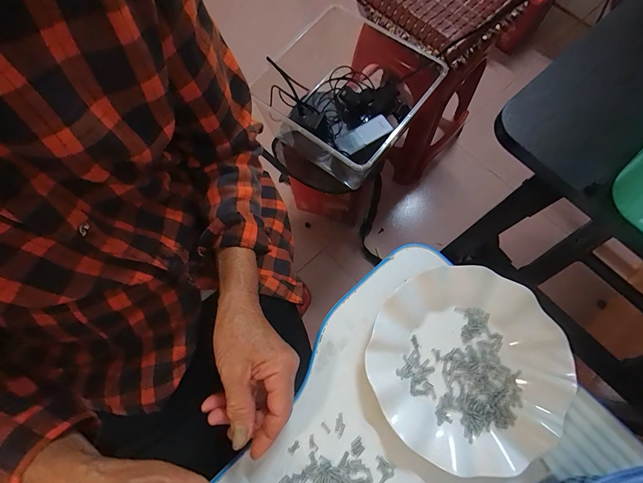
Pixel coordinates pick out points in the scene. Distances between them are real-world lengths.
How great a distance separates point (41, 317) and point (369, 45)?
2.666 ft

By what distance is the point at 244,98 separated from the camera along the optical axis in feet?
1.19

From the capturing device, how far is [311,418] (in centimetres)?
31.7

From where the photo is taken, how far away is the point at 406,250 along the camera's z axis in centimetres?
36.7

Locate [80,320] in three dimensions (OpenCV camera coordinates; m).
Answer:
(-0.239, 0.078, 0.323)

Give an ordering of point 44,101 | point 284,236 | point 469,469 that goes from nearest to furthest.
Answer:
point 44,101 < point 469,469 < point 284,236

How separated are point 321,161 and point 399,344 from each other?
19.73 inches

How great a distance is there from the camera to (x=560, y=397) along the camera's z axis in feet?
0.98

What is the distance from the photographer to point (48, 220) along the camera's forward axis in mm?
238

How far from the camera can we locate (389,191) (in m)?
1.10

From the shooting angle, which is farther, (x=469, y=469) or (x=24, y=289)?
(x=469, y=469)

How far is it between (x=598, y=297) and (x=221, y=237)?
1181mm

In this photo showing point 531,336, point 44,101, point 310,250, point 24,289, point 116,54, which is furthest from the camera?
point 310,250

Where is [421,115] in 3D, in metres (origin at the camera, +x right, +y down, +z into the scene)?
(0.263, -0.333, 0.859)

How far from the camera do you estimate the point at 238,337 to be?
0.941 feet

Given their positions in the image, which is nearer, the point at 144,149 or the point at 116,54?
the point at 116,54

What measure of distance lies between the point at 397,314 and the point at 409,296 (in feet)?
0.08

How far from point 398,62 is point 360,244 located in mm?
514

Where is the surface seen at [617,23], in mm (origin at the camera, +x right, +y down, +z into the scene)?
(480, -353, 528)

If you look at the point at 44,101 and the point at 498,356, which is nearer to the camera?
the point at 44,101

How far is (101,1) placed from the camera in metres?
0.18

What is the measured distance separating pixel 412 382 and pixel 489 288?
125 millimetres

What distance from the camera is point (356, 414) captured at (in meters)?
0.32
